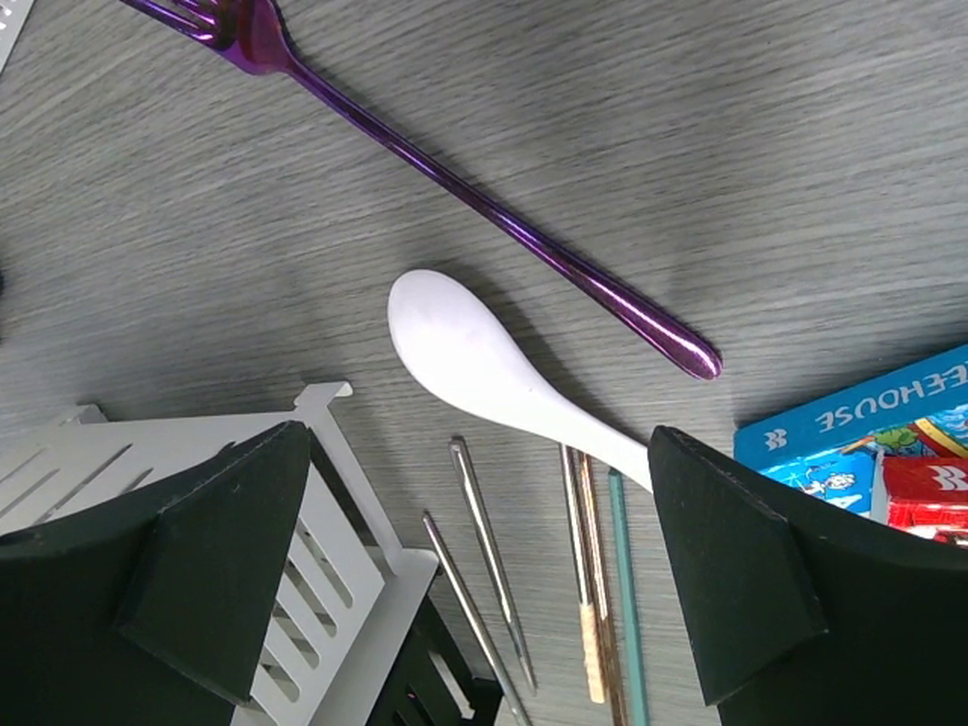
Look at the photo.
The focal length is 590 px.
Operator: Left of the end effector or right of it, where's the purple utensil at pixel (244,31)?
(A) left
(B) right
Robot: A
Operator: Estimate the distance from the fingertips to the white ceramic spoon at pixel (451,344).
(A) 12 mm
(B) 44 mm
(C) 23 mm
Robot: B
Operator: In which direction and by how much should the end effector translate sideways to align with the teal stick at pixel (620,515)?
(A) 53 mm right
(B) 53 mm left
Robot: A
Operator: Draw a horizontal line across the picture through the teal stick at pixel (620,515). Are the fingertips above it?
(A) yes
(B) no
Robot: A
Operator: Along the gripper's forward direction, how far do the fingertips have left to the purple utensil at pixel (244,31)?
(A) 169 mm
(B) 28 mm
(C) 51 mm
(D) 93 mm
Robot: D
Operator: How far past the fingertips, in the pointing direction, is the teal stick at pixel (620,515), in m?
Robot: 0.017 m
